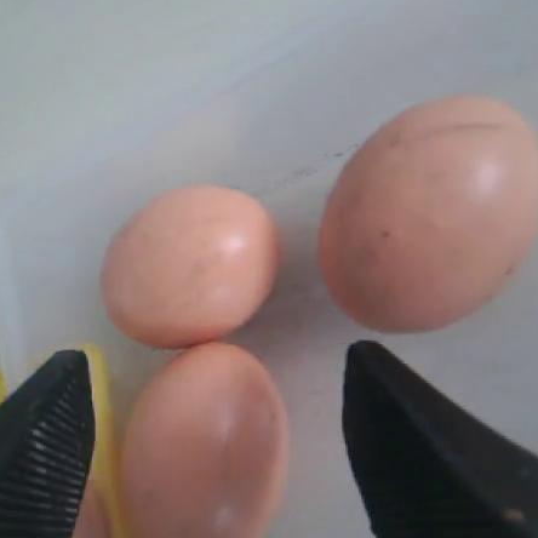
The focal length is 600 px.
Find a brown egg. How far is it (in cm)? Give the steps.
Position in the image: (430, 223)
Edge pixels: (342, 306), (525, 124)
Apparent span = sqrt((525 - 342)**2 + (306 - 124)**2) = 258 px
Real span ~ 5.4 cm
Depth = focal length * real span / apparent span = 600 * 5.4 / 258 = 12.6 cm
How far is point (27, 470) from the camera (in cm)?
8.4
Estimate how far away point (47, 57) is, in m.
0.256
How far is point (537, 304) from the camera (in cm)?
14.8
